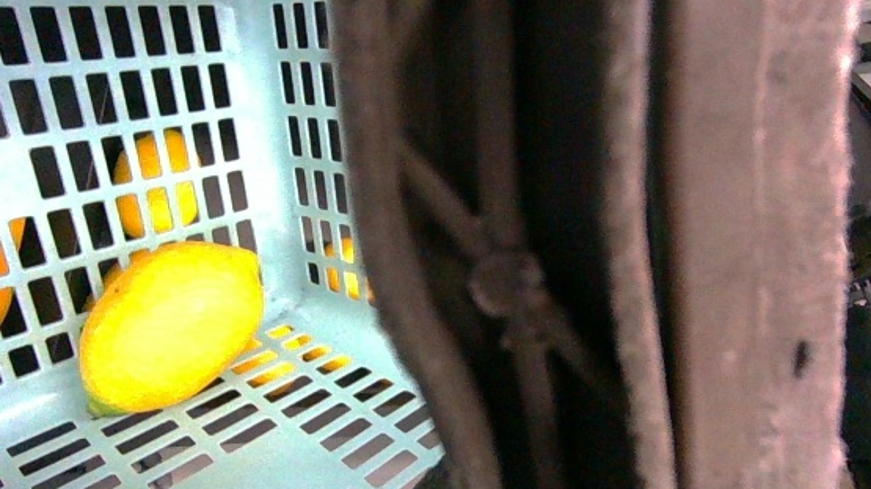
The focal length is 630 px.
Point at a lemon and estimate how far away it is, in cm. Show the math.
Position in the image: (173, 320)
Endpoints: (157, 250), (184, 398)
Span in pixels = √((184 − 157)² + (398 − 250)²) = 150 px
True span ≈ 7.0 cm
Depth = focal length × true span ÷ span in pixels = 630 × 7.0 ÷ 150 = 29.4 cm
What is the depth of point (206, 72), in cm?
29.6
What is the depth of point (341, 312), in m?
0.346
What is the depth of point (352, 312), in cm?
34.1
